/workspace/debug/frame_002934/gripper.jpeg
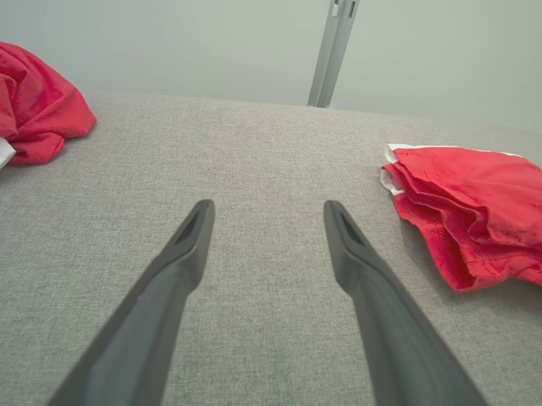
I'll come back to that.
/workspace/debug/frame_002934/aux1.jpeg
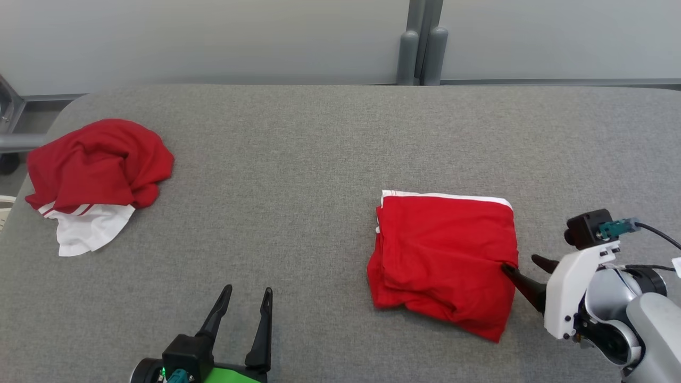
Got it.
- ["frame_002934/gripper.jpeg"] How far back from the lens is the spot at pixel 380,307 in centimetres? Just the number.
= 7.1
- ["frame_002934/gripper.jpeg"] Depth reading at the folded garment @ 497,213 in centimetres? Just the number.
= 20.1
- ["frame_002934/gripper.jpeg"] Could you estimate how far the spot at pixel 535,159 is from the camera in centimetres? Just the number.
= 39.5
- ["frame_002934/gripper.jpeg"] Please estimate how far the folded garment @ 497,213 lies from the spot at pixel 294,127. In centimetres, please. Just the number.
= 22.0
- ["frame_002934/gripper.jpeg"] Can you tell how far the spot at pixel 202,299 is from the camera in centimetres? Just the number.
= 16.5
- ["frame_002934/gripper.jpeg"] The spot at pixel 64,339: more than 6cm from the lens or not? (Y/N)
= Y
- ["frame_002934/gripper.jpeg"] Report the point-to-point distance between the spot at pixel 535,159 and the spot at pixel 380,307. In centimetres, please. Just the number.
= 49.0
